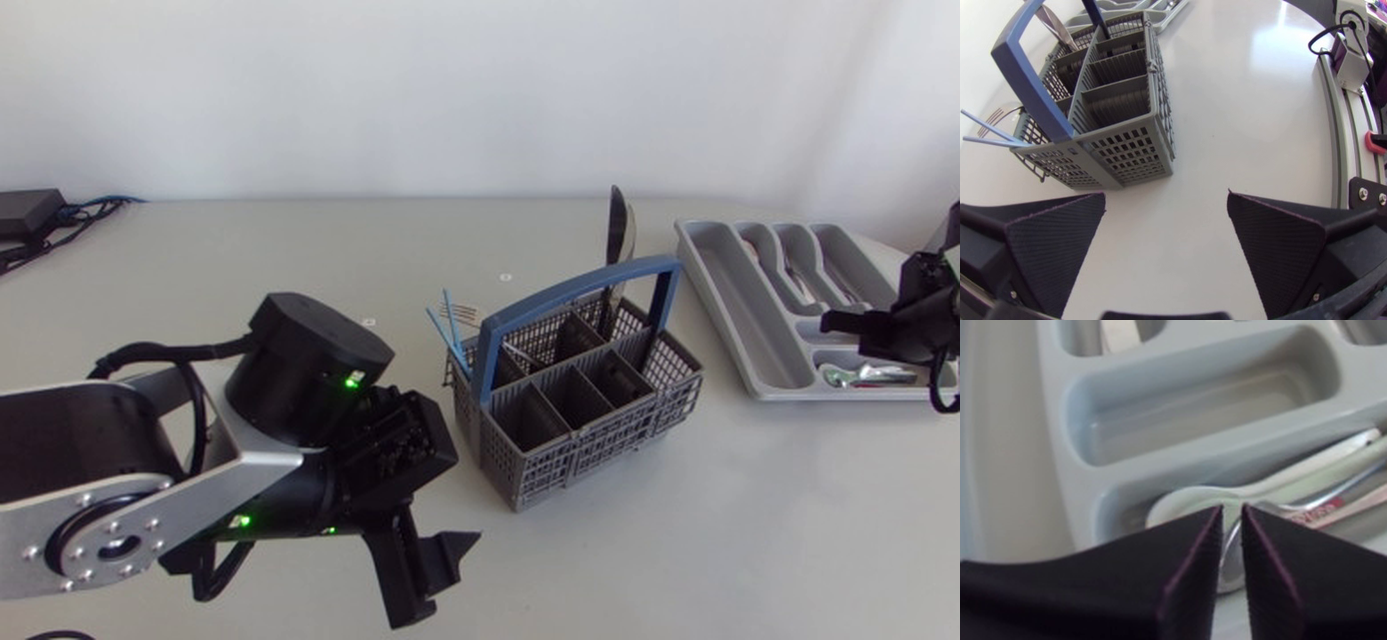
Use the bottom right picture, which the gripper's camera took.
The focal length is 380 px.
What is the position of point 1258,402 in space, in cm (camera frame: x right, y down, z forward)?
(4.3, -4.0, 19.0)

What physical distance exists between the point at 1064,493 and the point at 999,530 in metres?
0.07

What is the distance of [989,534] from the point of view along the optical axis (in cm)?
18.6

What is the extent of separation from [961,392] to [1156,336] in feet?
0.43

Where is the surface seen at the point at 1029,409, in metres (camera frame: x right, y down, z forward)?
(-0.084, -0.037, 0.204)

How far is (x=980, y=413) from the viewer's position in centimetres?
20.6

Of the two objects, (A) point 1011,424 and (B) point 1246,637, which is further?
(A) point 1011,424

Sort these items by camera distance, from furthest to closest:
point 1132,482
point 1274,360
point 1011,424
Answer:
1. point 1011,424
2. point 1274,360
3. point 1132,482

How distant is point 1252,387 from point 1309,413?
0.149 ft

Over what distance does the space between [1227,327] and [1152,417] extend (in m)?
0.06

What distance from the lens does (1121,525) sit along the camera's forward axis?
6.68 inches

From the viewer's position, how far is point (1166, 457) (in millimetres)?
149

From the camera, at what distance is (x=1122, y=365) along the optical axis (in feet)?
0.52

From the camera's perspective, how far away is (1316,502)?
178 millimetres

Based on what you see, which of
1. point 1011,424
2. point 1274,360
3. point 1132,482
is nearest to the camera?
point 1132,482

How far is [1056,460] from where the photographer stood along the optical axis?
151 mm

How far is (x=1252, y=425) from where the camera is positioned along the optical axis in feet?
0.50

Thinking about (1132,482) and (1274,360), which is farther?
(1274,360)

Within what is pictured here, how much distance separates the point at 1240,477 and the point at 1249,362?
5.7 cm

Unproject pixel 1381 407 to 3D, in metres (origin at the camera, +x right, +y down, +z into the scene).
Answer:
(0.098, -0.032, 0.159)

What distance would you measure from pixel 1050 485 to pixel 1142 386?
71mm

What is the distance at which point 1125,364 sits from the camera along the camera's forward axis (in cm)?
16.0

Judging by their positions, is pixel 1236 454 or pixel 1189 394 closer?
pixel 1236 454
